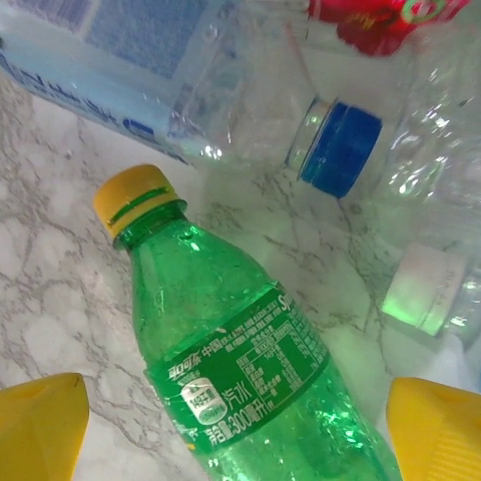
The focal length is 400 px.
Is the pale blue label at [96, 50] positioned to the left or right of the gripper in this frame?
left
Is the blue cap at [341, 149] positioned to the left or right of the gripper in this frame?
right
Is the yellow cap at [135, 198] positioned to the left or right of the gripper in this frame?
left
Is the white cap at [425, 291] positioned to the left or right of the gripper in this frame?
right
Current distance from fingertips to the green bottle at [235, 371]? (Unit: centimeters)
2.3
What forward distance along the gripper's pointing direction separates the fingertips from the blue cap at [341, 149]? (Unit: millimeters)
67
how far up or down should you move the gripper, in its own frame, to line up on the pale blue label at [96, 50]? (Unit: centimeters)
up: 7.6
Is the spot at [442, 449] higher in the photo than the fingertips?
no
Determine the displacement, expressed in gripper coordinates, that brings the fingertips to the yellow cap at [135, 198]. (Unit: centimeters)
left: 3.6, up: 2.8, forward: 6.3
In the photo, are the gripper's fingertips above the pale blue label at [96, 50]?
no
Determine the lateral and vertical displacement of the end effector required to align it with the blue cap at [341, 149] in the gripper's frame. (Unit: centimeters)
right: 3.5, up: 4.5
